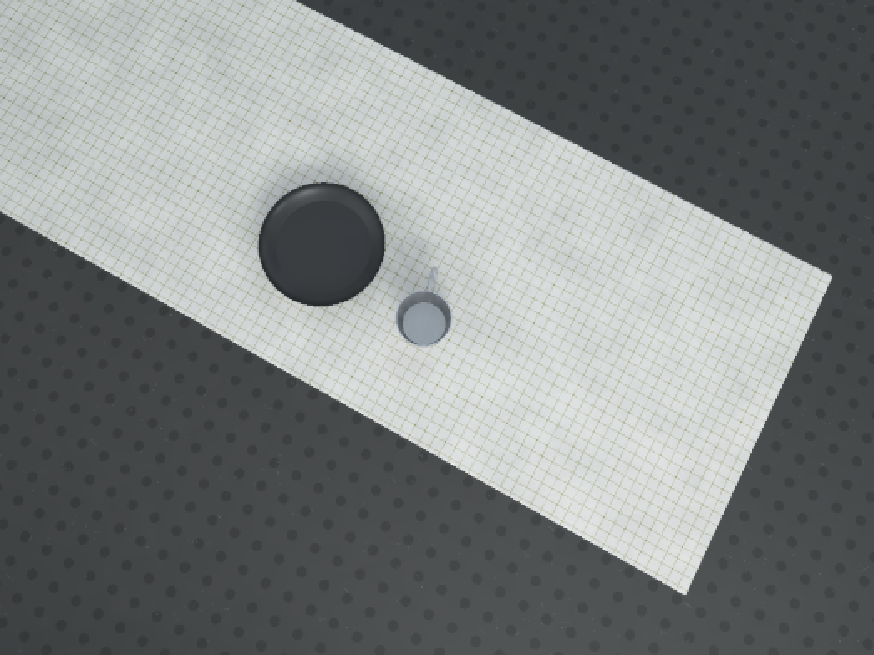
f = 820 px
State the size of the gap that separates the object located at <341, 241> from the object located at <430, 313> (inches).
approximately 2 inches
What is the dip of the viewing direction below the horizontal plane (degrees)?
approximately 83 deg
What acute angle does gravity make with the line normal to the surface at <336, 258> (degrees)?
approximately 0 deg
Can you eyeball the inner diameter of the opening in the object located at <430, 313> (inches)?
approximately 3 inches
